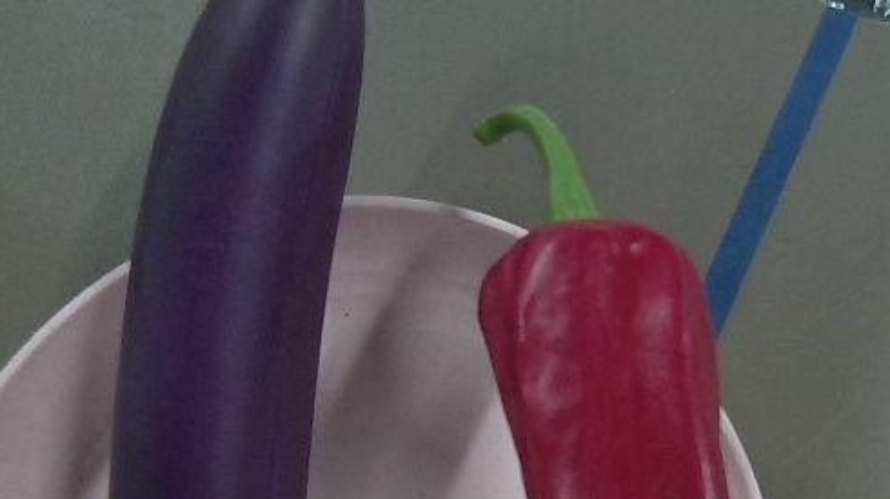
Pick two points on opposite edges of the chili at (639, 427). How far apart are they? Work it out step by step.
Real span ≈ 2.9 cm
Opposite edges: (515, 442), (717, 418)
Span in the image = √((717 − 515)² + (442 − 418)²) = 203 px
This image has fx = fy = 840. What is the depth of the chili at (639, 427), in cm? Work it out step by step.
Distance from the camera = focal length × real span ÷ span in the image = 840 × 2.9 ÷ 203 = 12.0 cm
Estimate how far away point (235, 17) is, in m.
0.173
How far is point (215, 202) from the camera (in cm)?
16.8
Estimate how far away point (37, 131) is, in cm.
25.0
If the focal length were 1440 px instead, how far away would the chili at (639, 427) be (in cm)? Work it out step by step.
Distance from the camera = focal length × real span ÷ span in the image = 1440 × 2.9 ÷ 203 = 20.6 cm
